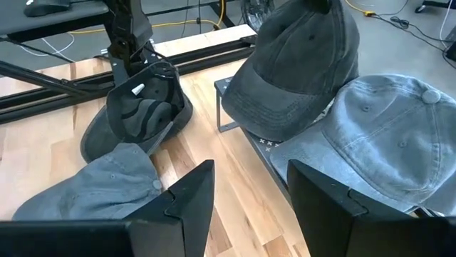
* **end-effector offset to the hat at 288,79:** 0.074 meters to the right / 0.004 meters up / 0.254 meters forward.
* **the top button at 431,96 separation from fingertips:** 0.243 meters.
* **planar TCP move to the denim cap at 116,184:** 0.205 meters to the left / 0.166 meters down.
* **the denim cap at 116,184 distance along gripper axis:** 0.230 meters.
